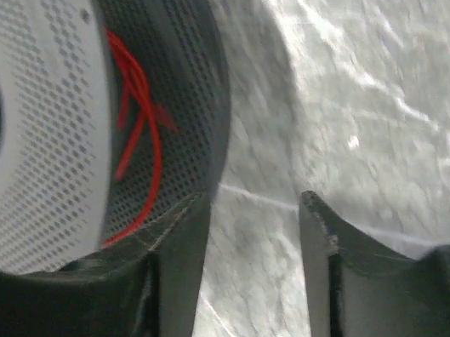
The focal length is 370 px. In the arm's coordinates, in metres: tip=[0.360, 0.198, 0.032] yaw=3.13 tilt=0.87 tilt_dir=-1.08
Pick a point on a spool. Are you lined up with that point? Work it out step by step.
Spool: at (13, 139)
Where the gripper would land if lowered straight down: (280, 187)
Error right in the image ≈ -0.087 m
Error up in the image ≈ 0.024 m
Image right, in the arm's axes = (cos(yaw), sin(yaw)) = (cos(3.13), sin(3.13)) = (-1.000, 0.012)
Image up, in the arm's axes = (-sin(yaw), cos(yaw)) = (-0.012, -1.000)
Move = error right · image right + error up · image up = -0.087 · (-1.000, 0.012) + 0.024 · (-0.012, -1.000) = (0.087, -0.025) m
Goal = tip + move = (0.360, 0.198) + (0.087, -0.025) = (0.447, 0.173) m
Distance to move = √(0.087² + (-0.025)²) = 0.091 m
Lined up (within 0.02 m)? 0.091 ≥ 0.02, so no
